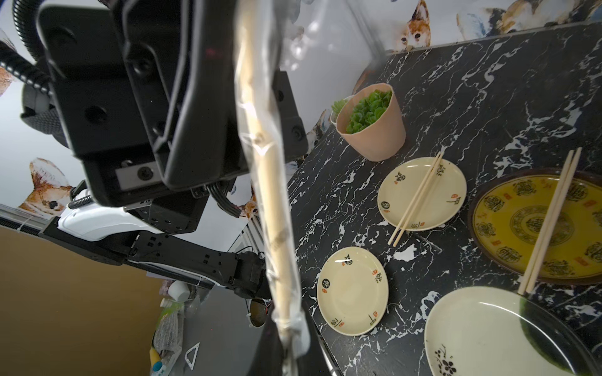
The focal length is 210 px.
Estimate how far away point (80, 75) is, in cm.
7.5
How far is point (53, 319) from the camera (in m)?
0.762
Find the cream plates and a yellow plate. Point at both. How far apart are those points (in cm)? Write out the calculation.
Cream plates: pixel (353, 290), depth: about 41.3 cm
Yellow plate: pixel (498, 247), depth: about 29.3 cm
Difference across the image: about 20.0 cm
Depth difference = 41.3 - 29.3 = 12.0 cm
Total distance = sqrt(difference across the image^2 + depth difference^2) = sqrt(20.0^2 + 12.0^2) = 23.3 cm
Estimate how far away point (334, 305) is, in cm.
42.2
